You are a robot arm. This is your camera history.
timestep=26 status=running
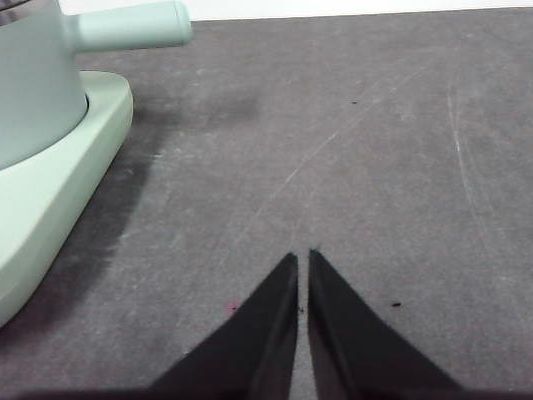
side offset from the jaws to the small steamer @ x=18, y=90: Left: 6.5 inches.
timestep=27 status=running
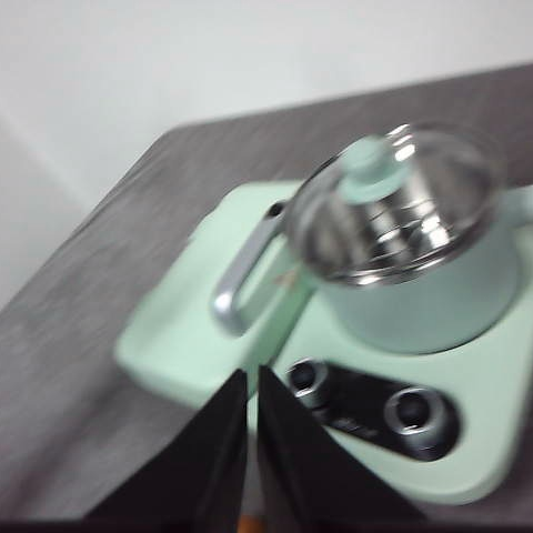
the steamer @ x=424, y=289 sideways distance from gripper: Right: 4.3 inches.
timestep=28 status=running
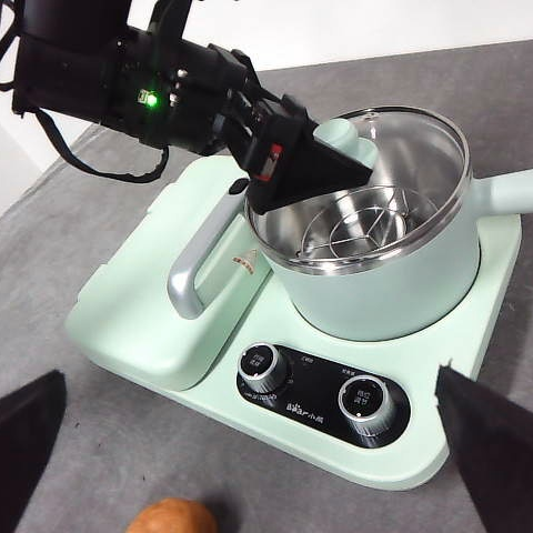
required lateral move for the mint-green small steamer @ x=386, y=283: Right.
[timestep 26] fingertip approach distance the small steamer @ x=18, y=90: 6.3 inches.
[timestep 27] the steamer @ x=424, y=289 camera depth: 12.5 inches.
